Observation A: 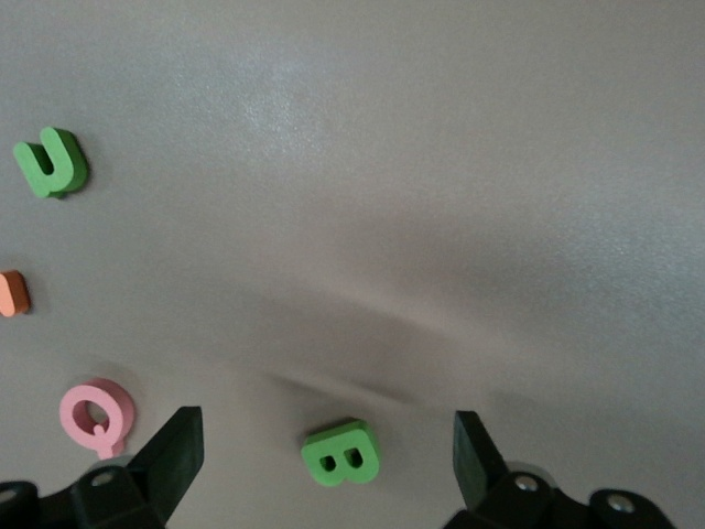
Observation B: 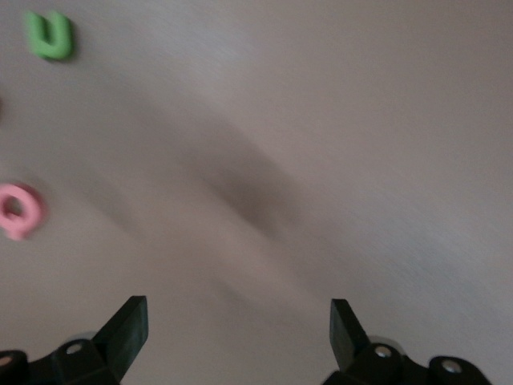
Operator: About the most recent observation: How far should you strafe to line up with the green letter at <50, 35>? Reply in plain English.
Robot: Probably 11.9 cm left.
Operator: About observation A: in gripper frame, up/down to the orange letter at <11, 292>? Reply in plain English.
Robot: 4.9 cm up.
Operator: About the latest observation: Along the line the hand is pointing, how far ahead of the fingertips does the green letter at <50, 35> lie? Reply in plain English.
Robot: Looks like 4.0 cm.
